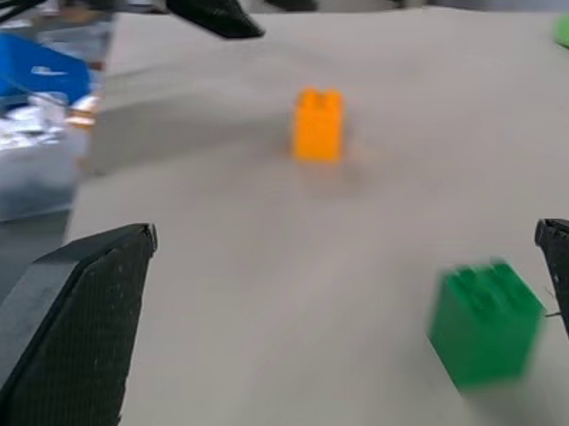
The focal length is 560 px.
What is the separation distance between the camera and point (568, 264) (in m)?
0.091

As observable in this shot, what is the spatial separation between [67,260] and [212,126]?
34.6 cm

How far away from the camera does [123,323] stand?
0.089 meters

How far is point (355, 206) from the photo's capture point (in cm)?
33.8

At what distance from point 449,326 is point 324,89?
30.0cm

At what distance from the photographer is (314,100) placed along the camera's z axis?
37.0 centimetres

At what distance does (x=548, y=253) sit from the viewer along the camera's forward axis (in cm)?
9.7

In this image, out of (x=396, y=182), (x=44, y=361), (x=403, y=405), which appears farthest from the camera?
(x=396, y=182)

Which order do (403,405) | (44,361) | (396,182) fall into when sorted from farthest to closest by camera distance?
(396,182), (403,405), (44,361)

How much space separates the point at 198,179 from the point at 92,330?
28.5cm

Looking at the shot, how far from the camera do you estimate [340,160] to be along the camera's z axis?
38.5 cm

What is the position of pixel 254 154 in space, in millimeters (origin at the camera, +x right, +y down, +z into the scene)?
(-20, -41, 386)

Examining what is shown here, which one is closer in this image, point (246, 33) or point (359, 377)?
point (359, 377)

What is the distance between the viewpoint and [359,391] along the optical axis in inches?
8.91

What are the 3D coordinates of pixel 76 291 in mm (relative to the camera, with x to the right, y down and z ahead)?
(-26, 10, 73)

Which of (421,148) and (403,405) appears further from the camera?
(421,148)

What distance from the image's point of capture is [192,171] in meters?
0.366

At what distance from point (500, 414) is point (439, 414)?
0.080 feet

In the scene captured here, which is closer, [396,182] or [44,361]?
[44,361]

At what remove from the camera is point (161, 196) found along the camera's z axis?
343 millimetres

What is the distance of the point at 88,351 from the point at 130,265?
1.9 centimetres

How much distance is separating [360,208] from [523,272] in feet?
0.327

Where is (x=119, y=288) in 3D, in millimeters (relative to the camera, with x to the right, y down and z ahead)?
(-25, 11, 87)
